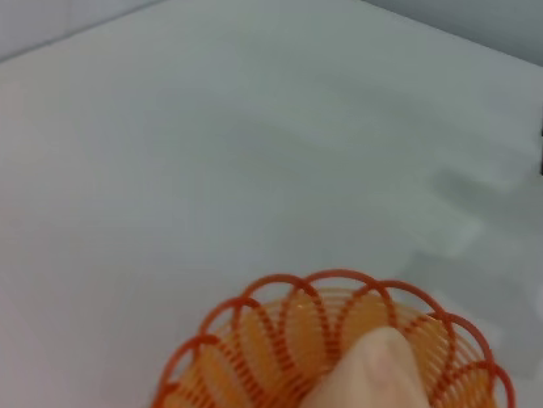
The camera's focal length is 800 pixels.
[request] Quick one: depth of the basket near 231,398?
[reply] 324 mm.
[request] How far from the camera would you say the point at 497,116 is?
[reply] 713 mm.
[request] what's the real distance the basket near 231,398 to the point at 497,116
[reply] 474 mm.
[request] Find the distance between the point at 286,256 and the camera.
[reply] 457 mm.
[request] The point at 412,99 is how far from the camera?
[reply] 695 mm.
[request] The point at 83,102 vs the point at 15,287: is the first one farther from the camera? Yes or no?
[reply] Yes.
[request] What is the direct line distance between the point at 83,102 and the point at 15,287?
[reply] 191 mm.
